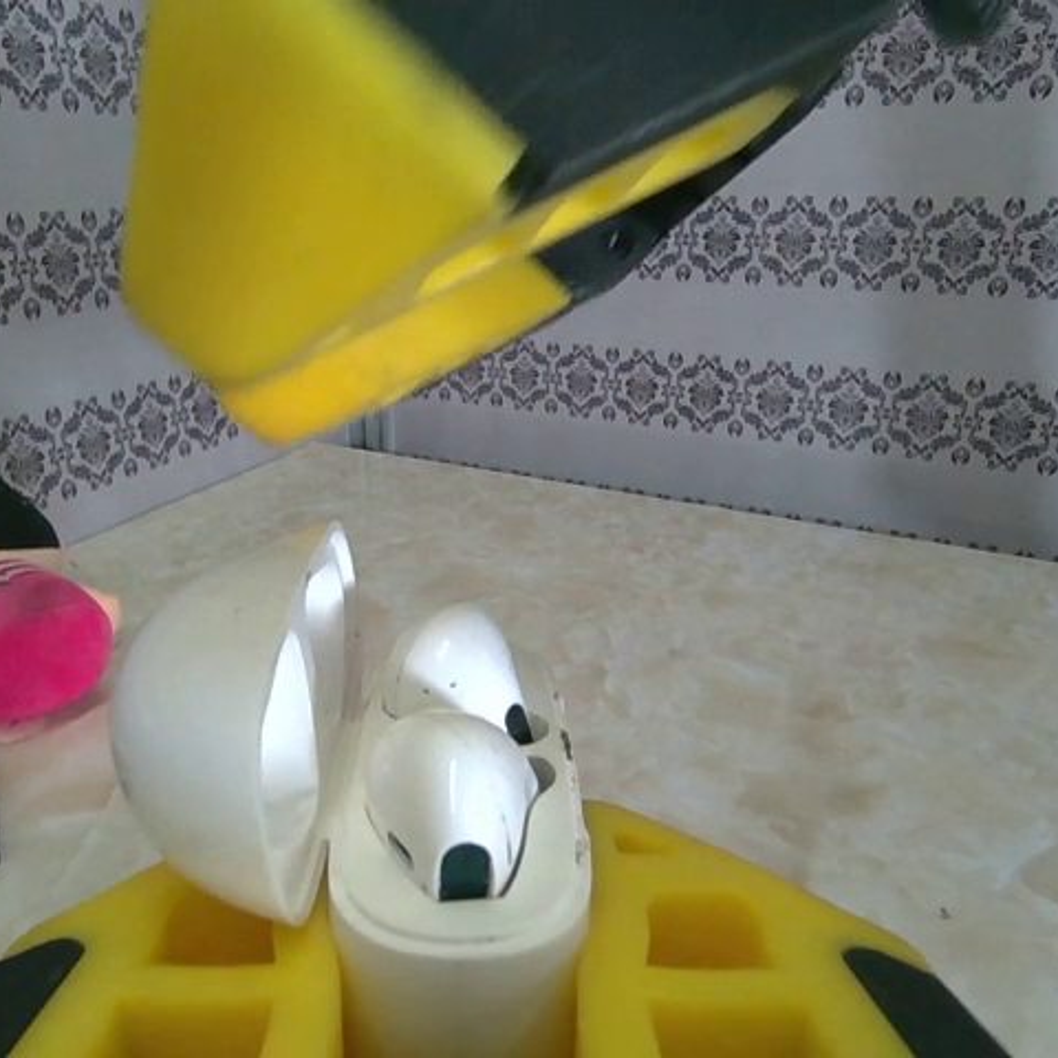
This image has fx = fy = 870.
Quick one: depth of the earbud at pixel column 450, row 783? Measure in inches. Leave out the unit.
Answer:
2.5
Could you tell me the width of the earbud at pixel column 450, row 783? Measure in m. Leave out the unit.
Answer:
0.013
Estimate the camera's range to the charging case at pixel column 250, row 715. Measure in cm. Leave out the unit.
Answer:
6.1
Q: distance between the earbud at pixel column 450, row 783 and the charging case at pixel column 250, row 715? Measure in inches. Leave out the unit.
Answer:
0.6
